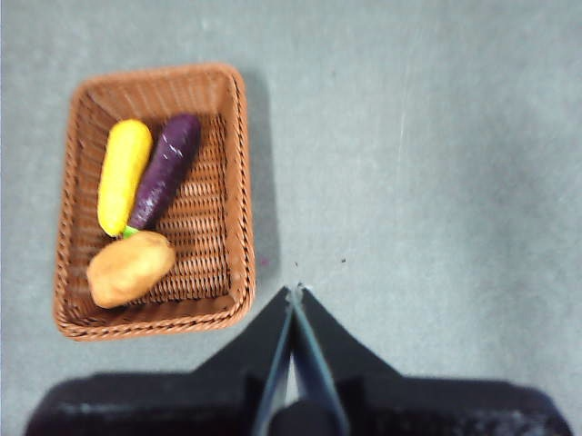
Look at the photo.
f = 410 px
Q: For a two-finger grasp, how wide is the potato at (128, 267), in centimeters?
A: 5.8
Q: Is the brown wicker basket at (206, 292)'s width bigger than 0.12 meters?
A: yes
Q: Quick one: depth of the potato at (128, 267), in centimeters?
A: 38.4
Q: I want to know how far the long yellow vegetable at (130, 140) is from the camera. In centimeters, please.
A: 44.3
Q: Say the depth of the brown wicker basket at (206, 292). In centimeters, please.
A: 44.0
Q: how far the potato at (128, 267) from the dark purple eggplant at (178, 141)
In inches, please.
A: 5.6
